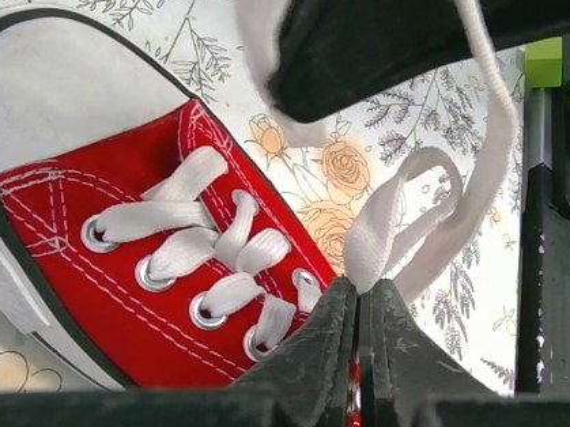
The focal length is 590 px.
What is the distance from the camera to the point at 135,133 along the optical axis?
0.176m

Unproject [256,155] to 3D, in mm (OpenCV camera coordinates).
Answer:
(-11, -24, 249)

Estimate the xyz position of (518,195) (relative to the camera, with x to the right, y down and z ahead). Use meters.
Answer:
(0.138, -0.011, 0.330)

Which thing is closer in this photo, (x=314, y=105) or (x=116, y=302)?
(x=314, y=105)

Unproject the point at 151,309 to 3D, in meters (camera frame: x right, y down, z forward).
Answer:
(-0.032, 0.023, 0.149)

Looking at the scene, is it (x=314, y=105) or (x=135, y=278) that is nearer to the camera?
(x=314, y=105)

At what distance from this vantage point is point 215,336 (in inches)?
5.85

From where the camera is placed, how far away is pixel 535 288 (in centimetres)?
30.0

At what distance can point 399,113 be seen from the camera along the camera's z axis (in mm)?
307

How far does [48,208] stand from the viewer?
153 mm

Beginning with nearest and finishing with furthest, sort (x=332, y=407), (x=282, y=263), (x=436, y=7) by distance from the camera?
1. (x=332, y=407)
2. (x=436, y=7)
3. (x=282, y=263)

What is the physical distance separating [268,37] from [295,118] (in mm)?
17

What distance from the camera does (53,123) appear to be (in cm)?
16.2

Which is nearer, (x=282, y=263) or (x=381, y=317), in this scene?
(x=381, y=317)

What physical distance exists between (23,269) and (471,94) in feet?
0.915

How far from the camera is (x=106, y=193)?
0.519ft

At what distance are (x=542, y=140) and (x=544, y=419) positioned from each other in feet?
1.207

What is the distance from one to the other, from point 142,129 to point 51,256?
46 millimetres

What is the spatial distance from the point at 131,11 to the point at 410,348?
0.206m

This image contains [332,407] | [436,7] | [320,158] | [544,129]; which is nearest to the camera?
[332,407]

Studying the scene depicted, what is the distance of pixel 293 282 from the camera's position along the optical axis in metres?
0.168

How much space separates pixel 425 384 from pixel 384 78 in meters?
0.056

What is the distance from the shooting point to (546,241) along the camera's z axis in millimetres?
319
